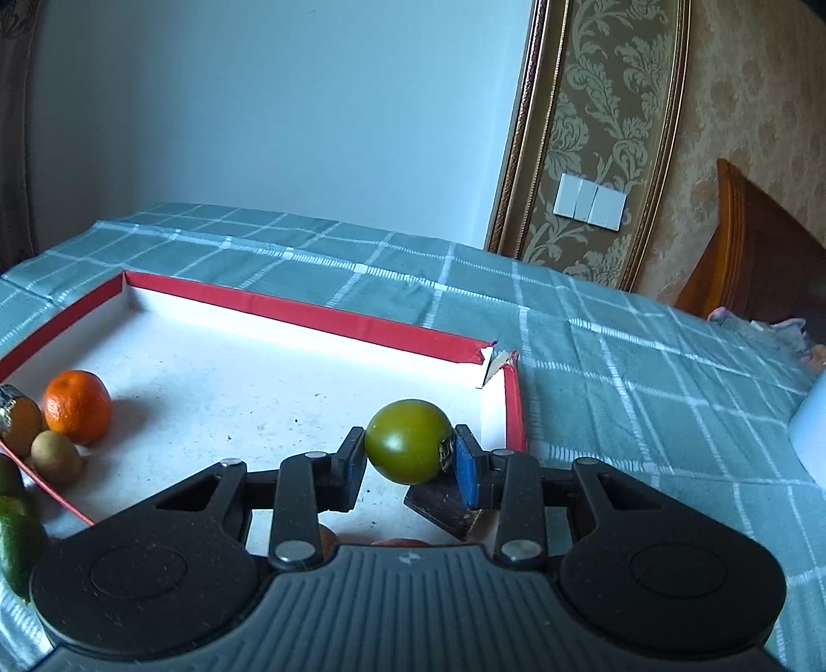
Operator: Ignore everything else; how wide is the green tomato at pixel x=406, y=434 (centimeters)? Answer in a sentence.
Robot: The true width of the green tomato at pixel x=406, y=434 is 2.7 centimeters.
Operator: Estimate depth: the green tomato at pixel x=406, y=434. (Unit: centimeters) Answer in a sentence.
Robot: Relative to the camera, the green tomato at pixel x=406, y=434 sits at a depth of 12.8 centimeters.
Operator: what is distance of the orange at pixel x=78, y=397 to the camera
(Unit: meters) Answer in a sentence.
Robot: The distance between the lens and the orange at pixel x=78, y=397 is 0.145 meters.
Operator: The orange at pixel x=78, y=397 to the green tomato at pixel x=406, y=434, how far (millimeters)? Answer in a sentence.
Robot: Going straight from the orange at pixel x=78, y=397 to the green tomato at pixel x=406, y=434 covers 173 millimeters.
